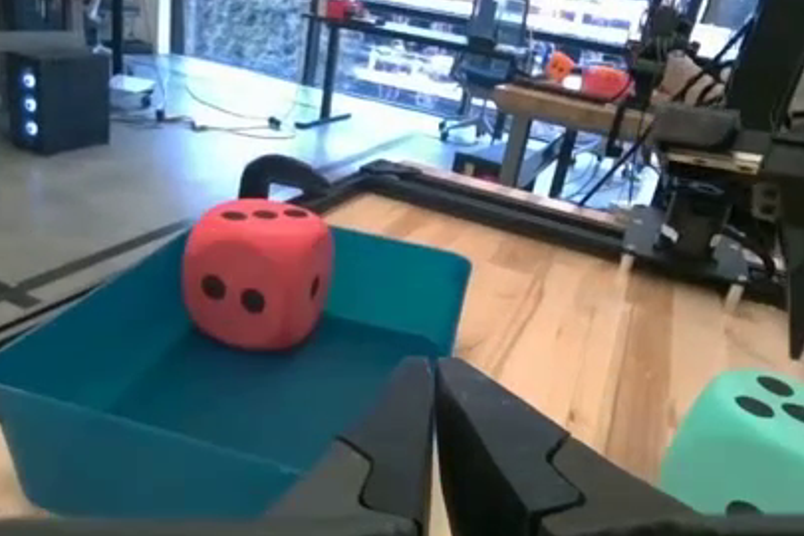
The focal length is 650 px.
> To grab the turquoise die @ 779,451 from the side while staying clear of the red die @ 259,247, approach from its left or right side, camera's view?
right
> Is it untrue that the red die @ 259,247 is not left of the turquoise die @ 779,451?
yes
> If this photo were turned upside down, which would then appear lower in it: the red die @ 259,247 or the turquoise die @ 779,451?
the red die
